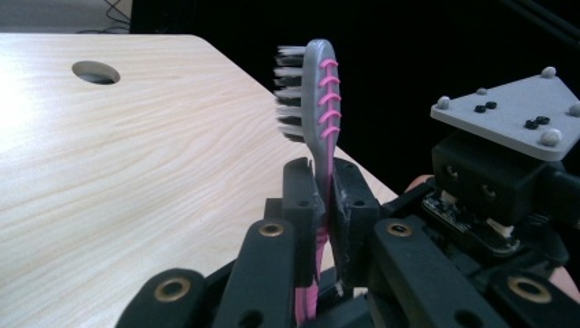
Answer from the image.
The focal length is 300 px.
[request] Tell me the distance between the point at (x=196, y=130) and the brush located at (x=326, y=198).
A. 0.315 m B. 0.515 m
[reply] A. 0.315 m
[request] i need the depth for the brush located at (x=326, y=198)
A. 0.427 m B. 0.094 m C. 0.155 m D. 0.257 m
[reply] B. 0.094 m
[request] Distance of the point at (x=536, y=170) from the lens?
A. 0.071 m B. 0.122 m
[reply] B. 0.122 m
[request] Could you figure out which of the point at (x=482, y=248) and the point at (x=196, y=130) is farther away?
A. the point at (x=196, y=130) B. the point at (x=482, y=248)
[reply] A. the point at (x=196, y=130)
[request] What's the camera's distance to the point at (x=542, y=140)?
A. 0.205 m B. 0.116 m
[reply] B. 0.116 m
